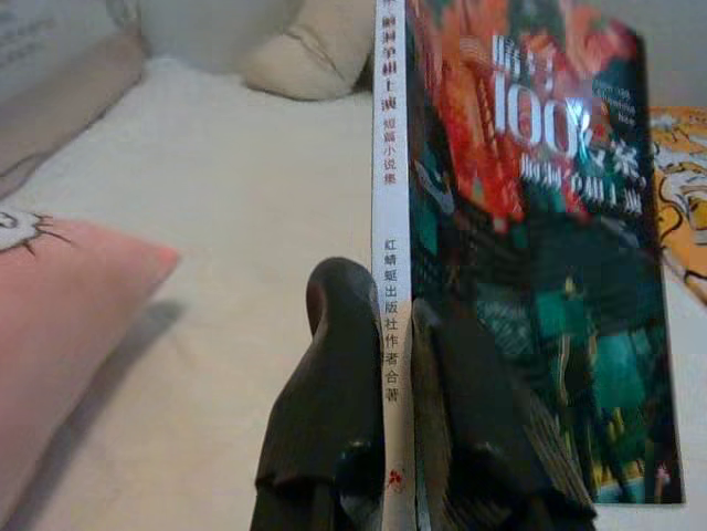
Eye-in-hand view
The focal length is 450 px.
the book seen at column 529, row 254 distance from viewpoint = 146 millimeters
